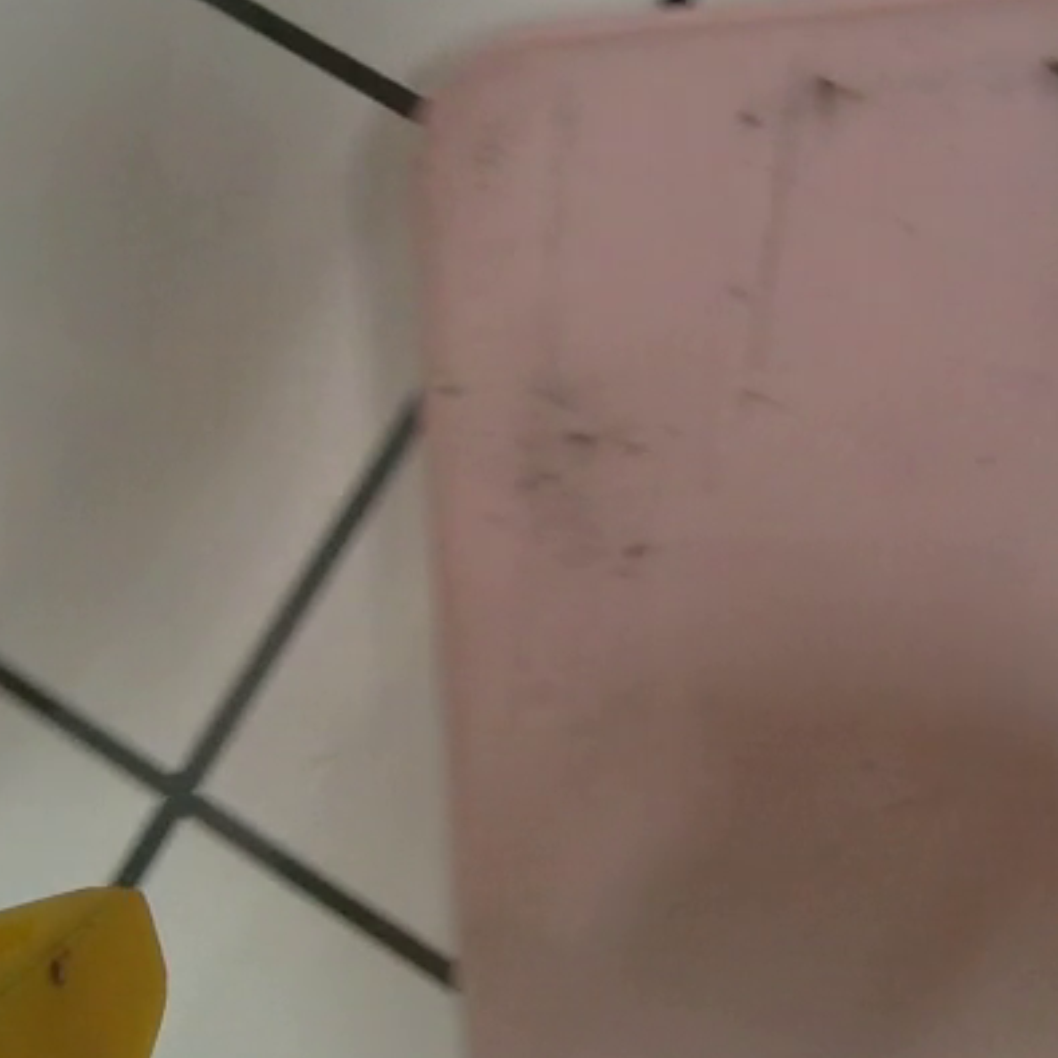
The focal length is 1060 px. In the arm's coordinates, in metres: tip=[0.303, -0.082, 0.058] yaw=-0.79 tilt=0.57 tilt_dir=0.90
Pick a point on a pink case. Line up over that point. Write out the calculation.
Pink case: pixel (842, 593)
Spot straight below the gripper: (643, 867)
Error right in the picture ≈ 0.025 m
Error up in the picture ≈ 0.032 m
Picture right, in the arm's axes = (cos(yaw), sin(yaw)) = (cos(-0.79), sin(-0.79)) = (0.704, -0.710)
Picture up, in the arm's axes = (-sin(yaw), cos(yaw)) = (0.710, 0.704)
Move = error right × picture right + error up × picture up = 0.025 × (0.704, -0.710) + 0.032 × (0.710, 0.704) = (0.040, 0.005) m
Goal = tip + move = (0.303, -0.082) + (0.040, 0.005) = (0.343, -0.077) m
Distance to move = √(0.040² + 0.005²) = 0.040 m
Lined up to begin with (within 0.02 m)? 0.040 ≥ 0.02, so no
